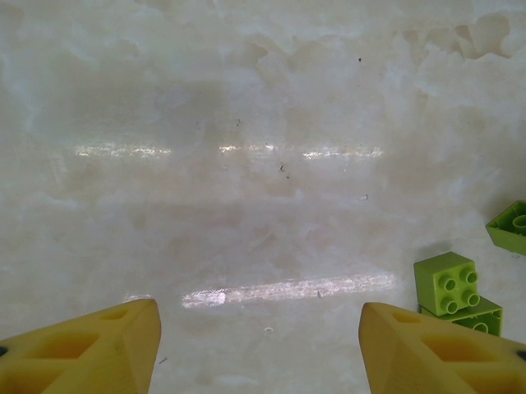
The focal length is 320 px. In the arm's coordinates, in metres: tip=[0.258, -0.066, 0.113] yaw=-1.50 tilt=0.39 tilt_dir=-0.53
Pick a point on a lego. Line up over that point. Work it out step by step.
Lego: at (446, 278)
Going straight down, the gripper lands at: (221, 233)
Gap right in the image ≈ 0.140 m
Gap up in the image ≈ -0.031 m
Image right, in the arm's axes = (cos(yaw), sin(yaw)) = (cos(-1.50), sin(-1.50)) = (0.071, -0.997)
Image up, in the arm's axes = (-sin(yaw), cos(yaw)) = (0.997, 0.071)
Move = gap right × image right + gap up × image up = 0.140 × (0.071, -0.997) + (-0.031) × (0.997, 0.071) = (-0.021, -0.142) m
Goal = tip + move = (0.258, -0.066) + (-0.021, -0.142) = (0.237, -0.208) m
Distance to move = √((-0.021)² + (-0.142)²) = 0.144 m
Already lined up (within 0.02 m)? 0.144 ≥ 0.02, so no
